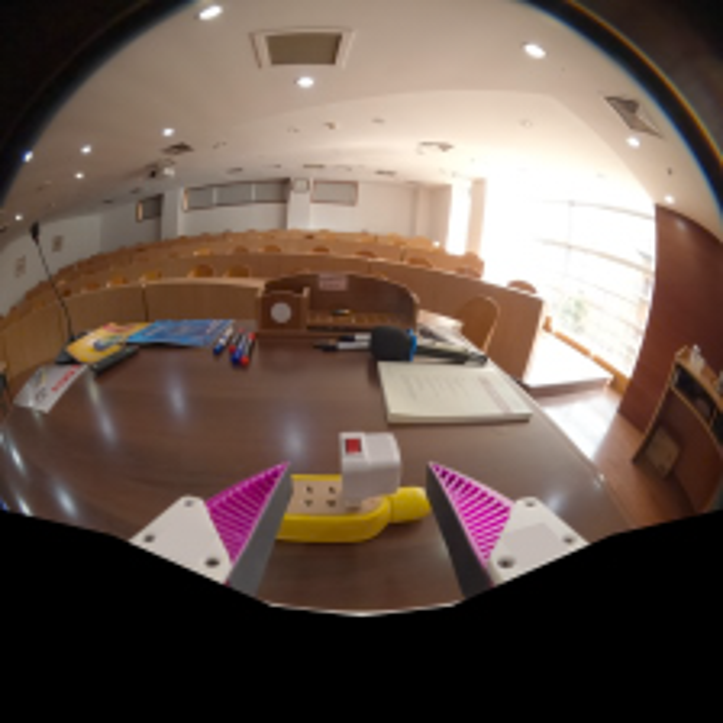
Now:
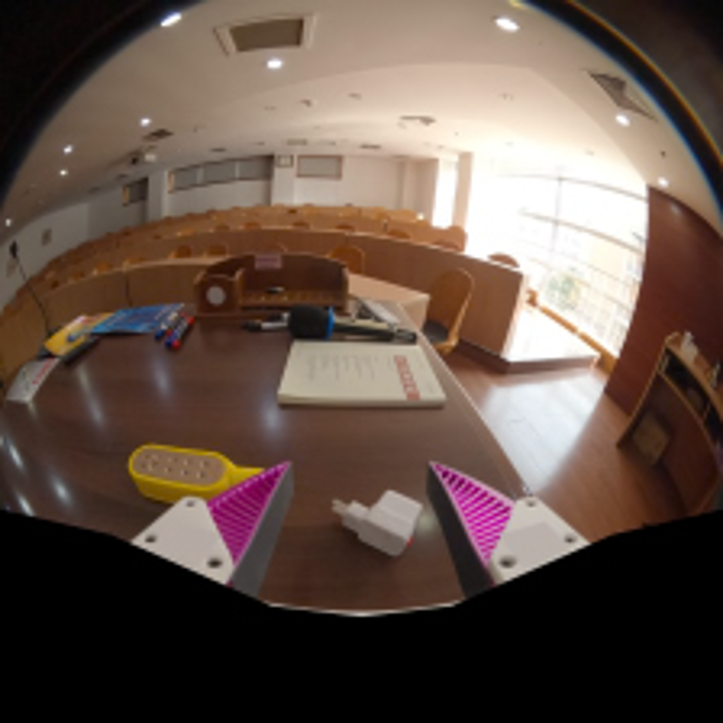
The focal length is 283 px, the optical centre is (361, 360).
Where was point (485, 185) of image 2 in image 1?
[498, 211]
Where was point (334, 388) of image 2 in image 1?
[438, 407]
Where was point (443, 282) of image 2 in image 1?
[468, 309]
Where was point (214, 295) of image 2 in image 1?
[279, 312]
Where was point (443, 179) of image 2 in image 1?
[456, 205]
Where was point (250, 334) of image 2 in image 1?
[323, 353]
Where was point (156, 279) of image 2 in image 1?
[177, 296]
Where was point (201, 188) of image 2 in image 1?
[217, 209]
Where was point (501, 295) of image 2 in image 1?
[523, 321]
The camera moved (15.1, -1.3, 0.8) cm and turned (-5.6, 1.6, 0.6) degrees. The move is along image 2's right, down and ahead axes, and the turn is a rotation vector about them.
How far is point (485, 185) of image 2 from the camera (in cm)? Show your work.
Match in image 1: (498, 211)
Lens distortion: too large to triangulate
Depth ≈ 426.9 cm
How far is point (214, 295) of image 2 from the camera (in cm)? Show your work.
Match in image 1: (279, 312)
Lens distortion: too large to triangulate
Depth ≈ 62.8 cm
